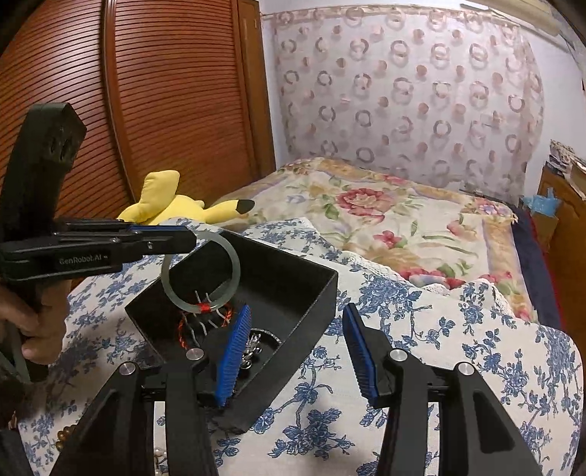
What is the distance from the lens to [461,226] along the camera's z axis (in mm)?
784

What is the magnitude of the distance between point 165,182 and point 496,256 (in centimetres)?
110.4

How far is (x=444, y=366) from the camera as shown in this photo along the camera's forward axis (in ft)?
0.461

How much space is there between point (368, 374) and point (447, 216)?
102.3cm

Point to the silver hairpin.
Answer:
(251, 346)

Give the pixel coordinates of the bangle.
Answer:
(175,291)

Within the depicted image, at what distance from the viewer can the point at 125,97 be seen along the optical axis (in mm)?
577

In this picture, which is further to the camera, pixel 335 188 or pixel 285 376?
pixel 335 188

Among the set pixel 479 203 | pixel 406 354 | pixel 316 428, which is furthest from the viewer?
pixel 479 203

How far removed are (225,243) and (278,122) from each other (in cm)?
219.7

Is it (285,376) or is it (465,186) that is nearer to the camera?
(285,376)

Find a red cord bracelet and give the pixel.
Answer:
(183, 341)

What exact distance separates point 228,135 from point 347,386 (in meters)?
1.204

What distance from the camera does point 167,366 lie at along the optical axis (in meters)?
0.066

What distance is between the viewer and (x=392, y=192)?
1059mm

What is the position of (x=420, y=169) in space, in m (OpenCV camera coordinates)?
(1.036, -0.572, 1.680)

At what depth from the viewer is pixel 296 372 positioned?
161 mm

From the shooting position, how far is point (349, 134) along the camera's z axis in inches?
72.71

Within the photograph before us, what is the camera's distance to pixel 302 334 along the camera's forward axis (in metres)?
0.145

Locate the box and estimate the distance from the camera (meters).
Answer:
[317, 298], 0.148 meters

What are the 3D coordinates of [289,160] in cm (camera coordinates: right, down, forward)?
(-3.6, -77.4, 228.8)
